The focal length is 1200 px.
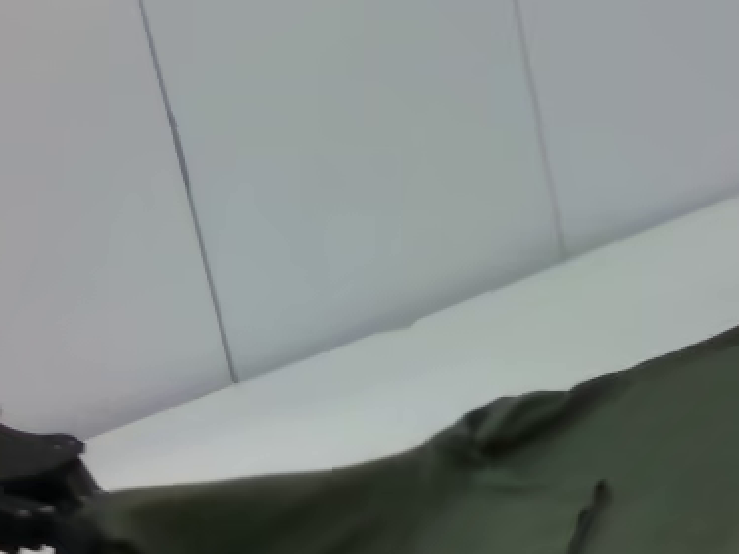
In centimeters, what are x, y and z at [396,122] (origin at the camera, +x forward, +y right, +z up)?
(110.3, 2.5, 14.3)

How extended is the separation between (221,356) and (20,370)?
168 millimetres

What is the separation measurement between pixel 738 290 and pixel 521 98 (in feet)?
1.093

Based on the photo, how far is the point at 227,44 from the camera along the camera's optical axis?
3.301ft

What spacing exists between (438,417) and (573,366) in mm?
111

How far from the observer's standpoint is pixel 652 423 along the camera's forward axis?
27.04 inches

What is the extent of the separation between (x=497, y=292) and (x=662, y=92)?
320 millimetres

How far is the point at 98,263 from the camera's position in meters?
0.965

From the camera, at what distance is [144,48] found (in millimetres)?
967

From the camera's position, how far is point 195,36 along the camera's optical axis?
0.990 meters

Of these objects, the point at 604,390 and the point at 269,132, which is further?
the point at 269,132

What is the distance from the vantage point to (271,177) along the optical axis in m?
1.039

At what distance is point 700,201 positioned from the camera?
131.8cm

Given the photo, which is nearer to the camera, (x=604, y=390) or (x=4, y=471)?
(x=4, y=471)

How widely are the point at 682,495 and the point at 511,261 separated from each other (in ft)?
2.029

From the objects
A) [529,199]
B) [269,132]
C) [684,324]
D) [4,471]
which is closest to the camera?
[4,471]

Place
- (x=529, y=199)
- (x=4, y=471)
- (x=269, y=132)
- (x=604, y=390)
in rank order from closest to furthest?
(x=4, y=471), (x=604, y=390), (x=269, y=132), (x=529, y=199)

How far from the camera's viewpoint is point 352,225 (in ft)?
3.565

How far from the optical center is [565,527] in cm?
57.8

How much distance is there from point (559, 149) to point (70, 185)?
505 millimetres

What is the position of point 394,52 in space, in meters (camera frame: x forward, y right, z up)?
(1.096, 0.023, 0.206)

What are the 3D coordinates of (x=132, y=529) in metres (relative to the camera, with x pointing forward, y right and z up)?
(0.548, -0.106, -0.113)

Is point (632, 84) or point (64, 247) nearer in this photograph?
point (64, 247)
